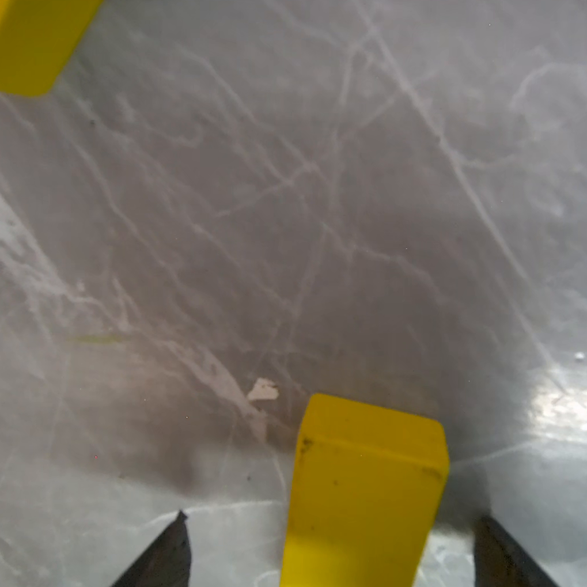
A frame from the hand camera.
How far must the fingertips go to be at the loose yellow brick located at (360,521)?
0.7 in.
